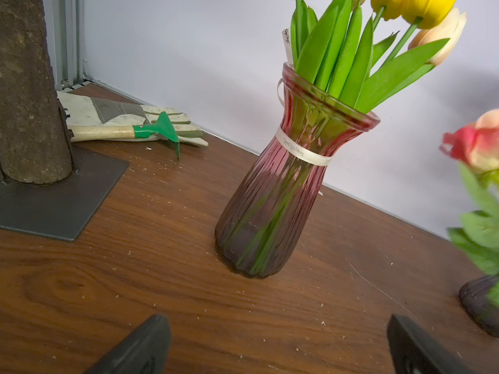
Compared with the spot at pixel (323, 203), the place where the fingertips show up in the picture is lower.
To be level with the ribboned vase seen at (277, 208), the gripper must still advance 14.4 centimetres.
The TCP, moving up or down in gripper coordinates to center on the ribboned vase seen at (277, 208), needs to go 3.8 centimetres down.
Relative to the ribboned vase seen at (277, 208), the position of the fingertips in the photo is lower.
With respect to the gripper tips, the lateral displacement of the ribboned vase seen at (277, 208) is 0.2 centimetres to the right.
